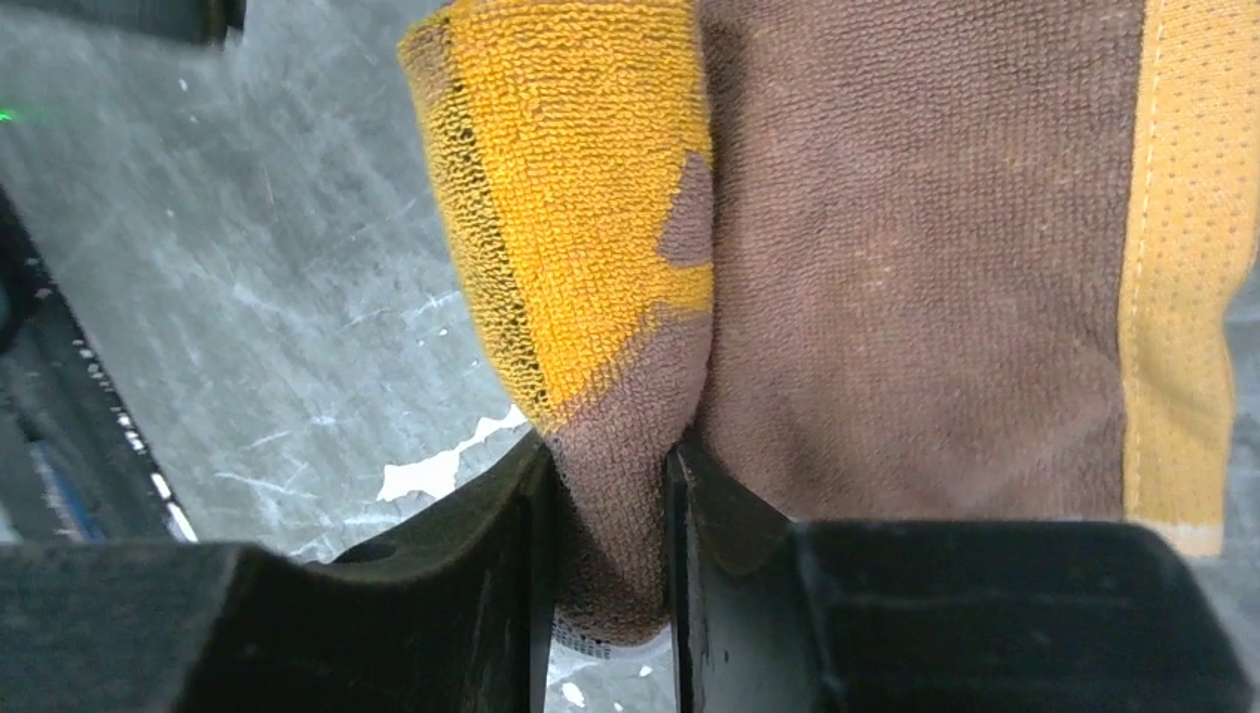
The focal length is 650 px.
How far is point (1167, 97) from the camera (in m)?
0.103
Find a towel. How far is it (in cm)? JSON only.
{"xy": [850, 229], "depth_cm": 12.5}
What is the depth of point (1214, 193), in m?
0.104
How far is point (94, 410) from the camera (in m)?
0.267
